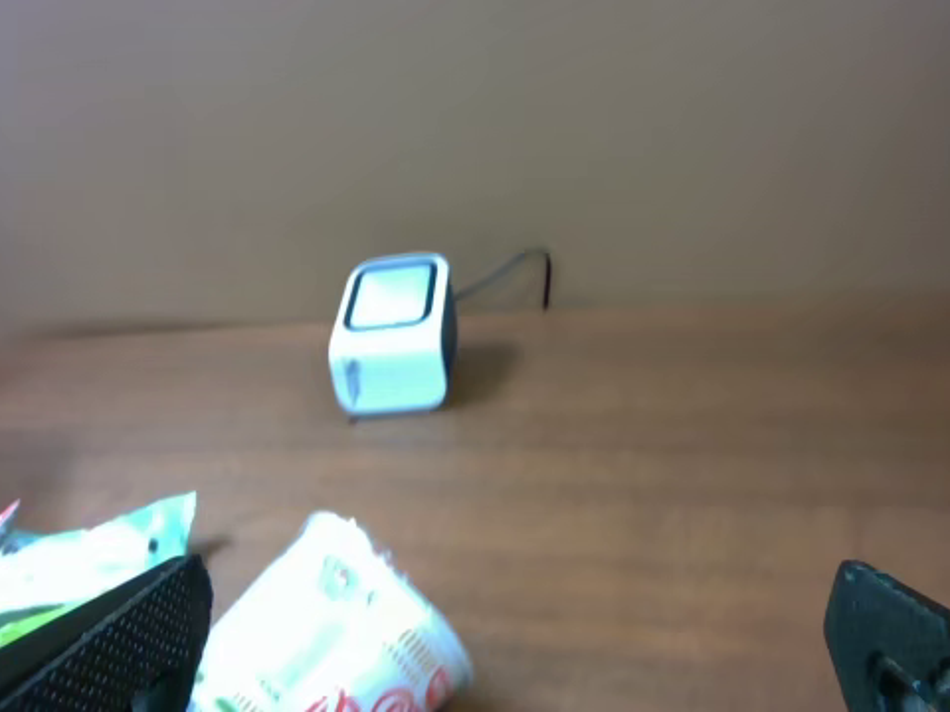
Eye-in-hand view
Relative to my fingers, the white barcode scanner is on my left.
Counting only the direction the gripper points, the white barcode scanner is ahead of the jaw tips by 37.5 centimeters.
